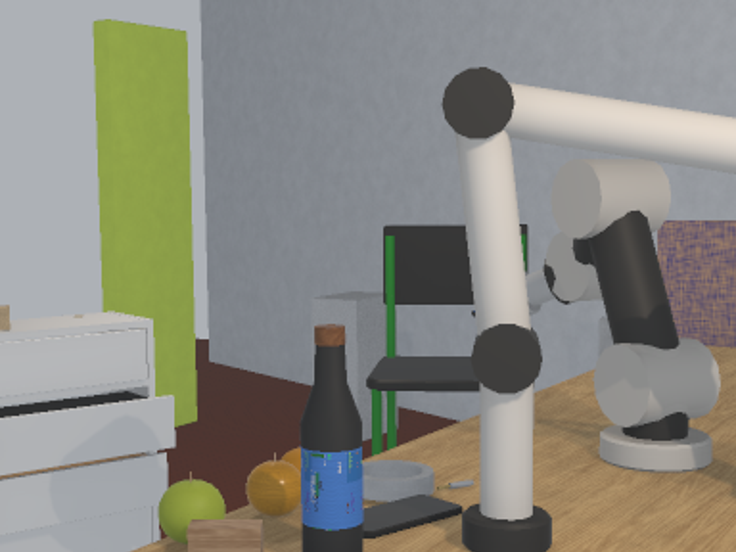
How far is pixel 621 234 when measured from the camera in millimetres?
1499

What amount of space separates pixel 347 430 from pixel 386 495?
26.5cm

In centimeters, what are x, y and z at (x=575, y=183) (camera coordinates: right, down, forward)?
(27.6, -12.3, 152.4)

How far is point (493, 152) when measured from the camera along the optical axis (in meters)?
1.090

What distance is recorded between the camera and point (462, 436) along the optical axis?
1.641m

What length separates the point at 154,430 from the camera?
2.371 metres

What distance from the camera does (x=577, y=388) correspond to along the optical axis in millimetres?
2017

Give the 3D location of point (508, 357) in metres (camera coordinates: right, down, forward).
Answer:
(0.135, 0.078, 1.091)

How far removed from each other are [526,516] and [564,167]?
1.905ft

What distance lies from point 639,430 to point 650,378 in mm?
84

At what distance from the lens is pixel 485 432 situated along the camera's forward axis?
112.1 cm

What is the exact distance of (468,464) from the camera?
1.474m

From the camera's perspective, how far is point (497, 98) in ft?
3.519

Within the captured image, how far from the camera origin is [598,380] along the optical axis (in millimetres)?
1501

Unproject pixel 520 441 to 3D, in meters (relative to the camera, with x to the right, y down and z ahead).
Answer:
(0.149, 0.162, 1.112)
